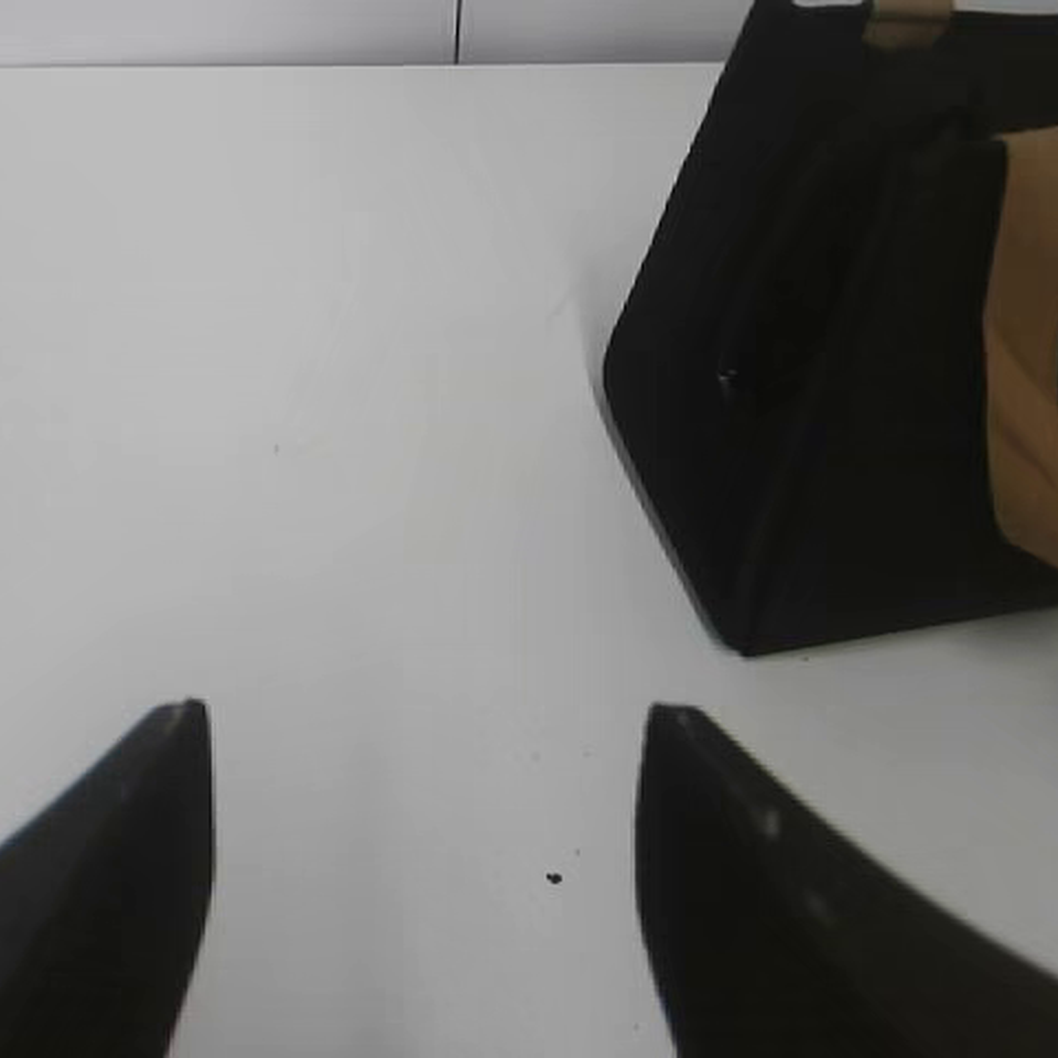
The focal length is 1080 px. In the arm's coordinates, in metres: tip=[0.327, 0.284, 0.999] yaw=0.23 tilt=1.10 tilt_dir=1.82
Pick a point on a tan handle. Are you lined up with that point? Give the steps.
Tan handle: at (1048, 208)
Where the gripper would land if it went straight down: below the picture
Error right in the picture ≈ 0.178 m
Error up in the picture ≈ 0.217 m
Picture right, in the arm's axes = (cos(yaw), sin(yaw)) = (cos(0.23), sin(0.23)) = (0.974, 0.228)
Picture up, in the arm's axes = (-sin(yaw), cos(yaw)) = (-0.228, 0.974)
Move = error right * picture right + error up * picture up = 0.178 * (0.974, 0.228) + 0.217 * (-0.228, 0.974) = (0.124, 0.252) m
Goal = tip + move = (0.327, 0.284) + (0.124, 0.252) = (0.451, 0.536) m
Length of the move = sqrt(0.124^2 + 0.252^2) = 0.281 m
Lined up (within 0.02 m)? 0.281 >= 0.02, so no
